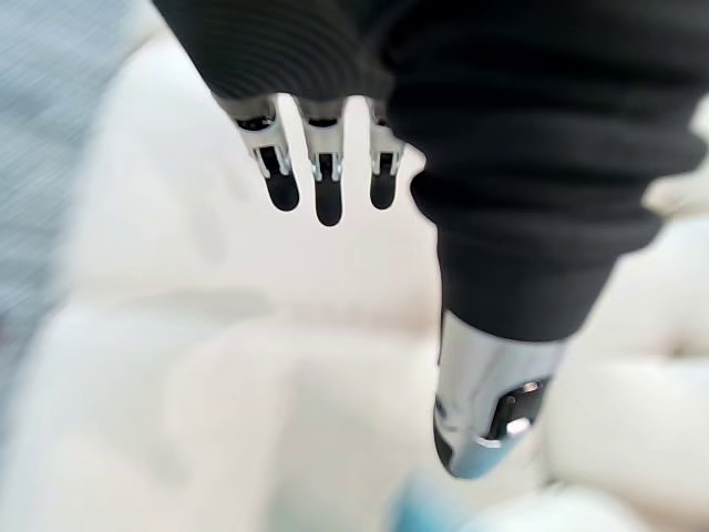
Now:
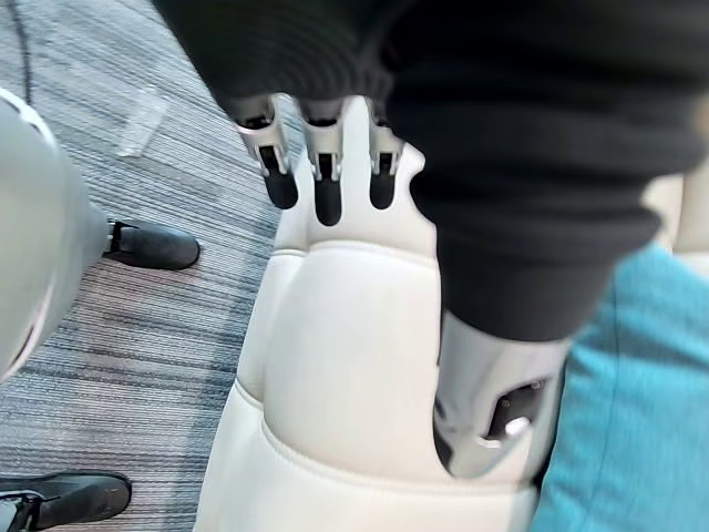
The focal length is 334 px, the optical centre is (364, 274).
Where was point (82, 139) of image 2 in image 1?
out of view
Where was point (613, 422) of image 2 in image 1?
hidden
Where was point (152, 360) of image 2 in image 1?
out of view
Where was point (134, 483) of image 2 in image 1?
out of view
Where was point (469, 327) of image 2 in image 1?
on the gripper
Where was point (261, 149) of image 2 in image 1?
on the gripper
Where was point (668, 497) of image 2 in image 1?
hidden
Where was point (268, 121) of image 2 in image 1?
on the gripper
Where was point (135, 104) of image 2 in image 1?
out of view
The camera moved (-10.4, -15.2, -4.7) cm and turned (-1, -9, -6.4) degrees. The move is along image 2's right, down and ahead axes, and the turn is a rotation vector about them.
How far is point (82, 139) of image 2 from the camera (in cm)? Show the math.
Match in image 1: out of view, so can't triangulate
Depth ≈ 50.6 cm
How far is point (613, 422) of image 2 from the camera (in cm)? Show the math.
Match in image 1: hidden, so can't triangulate
Depth ≈ 29.6 cm
